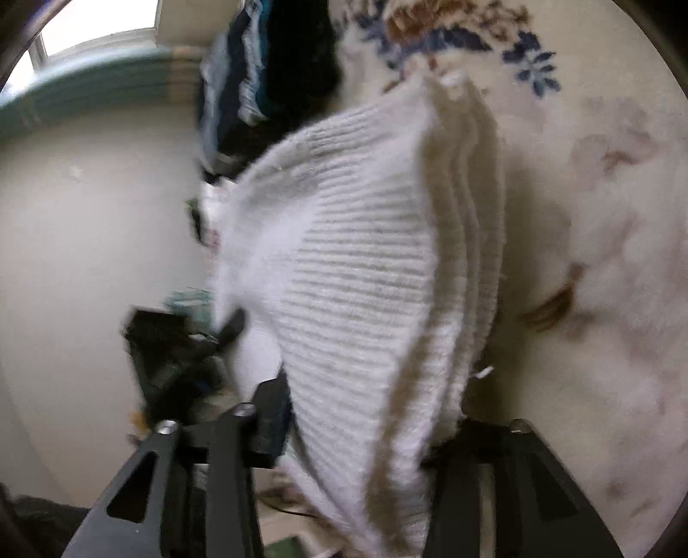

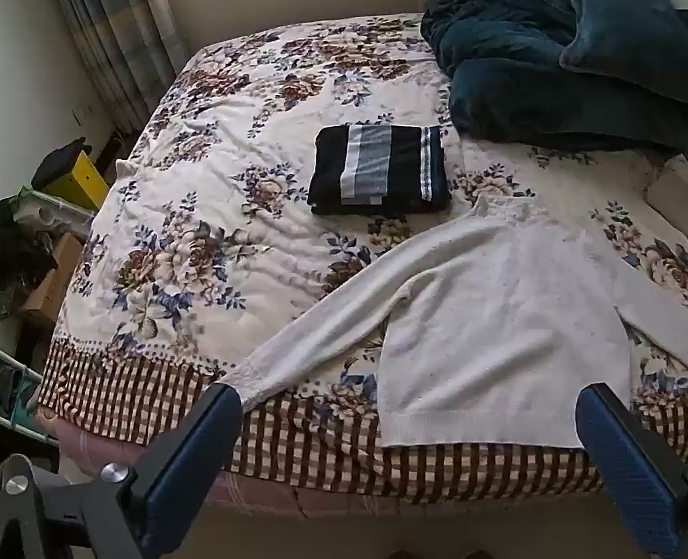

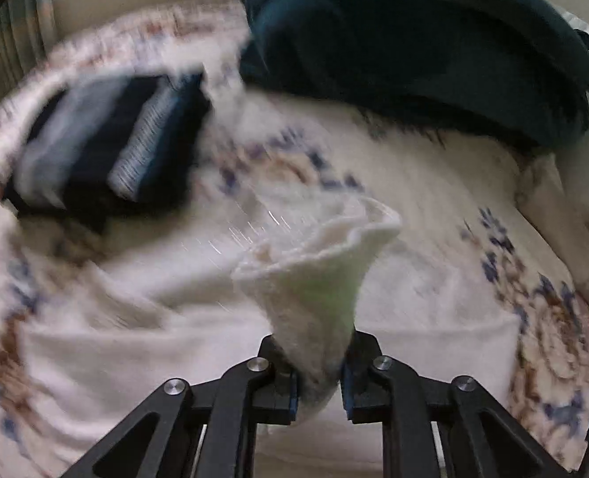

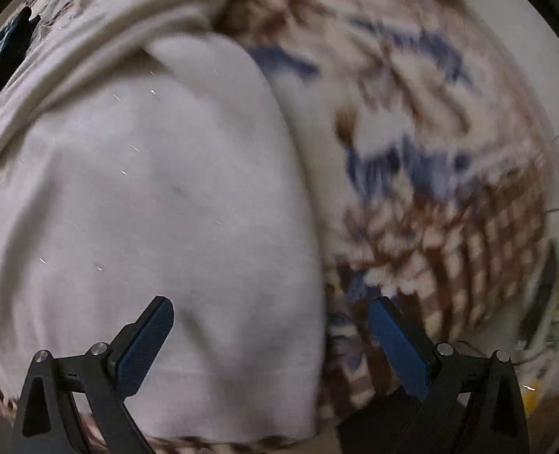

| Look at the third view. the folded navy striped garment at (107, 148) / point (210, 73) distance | 0.265 meters |
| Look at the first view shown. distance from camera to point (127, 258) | 1.554 meters |
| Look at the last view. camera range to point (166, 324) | 0.099 meters |
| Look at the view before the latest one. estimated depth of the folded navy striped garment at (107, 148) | 0.228 meters |
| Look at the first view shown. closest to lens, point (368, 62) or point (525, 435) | point (525, 435) |
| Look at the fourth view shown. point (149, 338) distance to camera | 0.082 meters |
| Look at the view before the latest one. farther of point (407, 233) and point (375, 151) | point (375, 151) |
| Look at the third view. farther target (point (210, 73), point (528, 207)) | point (210, 73) |
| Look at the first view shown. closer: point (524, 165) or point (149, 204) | point (524, 165) |
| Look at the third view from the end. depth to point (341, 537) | 0.849 meters |
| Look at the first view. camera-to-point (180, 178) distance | 1.700 meters |
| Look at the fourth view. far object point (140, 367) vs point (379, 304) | point (379, 304) |
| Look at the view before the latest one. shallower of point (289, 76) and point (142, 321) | point (142, 321) |
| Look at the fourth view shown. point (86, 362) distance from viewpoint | 0.051 meters |
